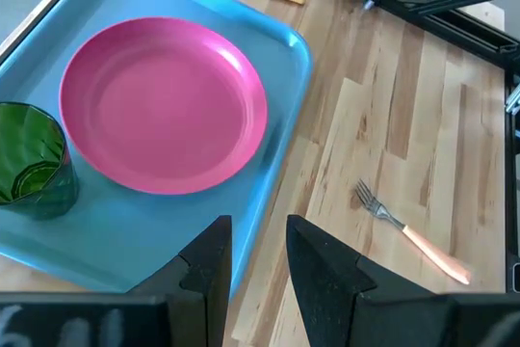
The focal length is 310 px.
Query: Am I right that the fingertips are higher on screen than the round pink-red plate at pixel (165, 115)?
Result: No.
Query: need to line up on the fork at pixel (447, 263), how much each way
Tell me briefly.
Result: Go 11.4 inches to the right and 8.2 inches down.
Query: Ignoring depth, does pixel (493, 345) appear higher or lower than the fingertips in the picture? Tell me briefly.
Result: Pixel (493, 345) is lower in the picture.
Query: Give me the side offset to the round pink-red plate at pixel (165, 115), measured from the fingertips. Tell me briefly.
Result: Best guess: 4.0 inches to the left.
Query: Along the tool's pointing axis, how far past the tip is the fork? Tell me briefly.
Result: 10.7 inches or so.
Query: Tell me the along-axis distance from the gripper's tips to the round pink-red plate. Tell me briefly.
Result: 12.3 inches in the pointing direction.
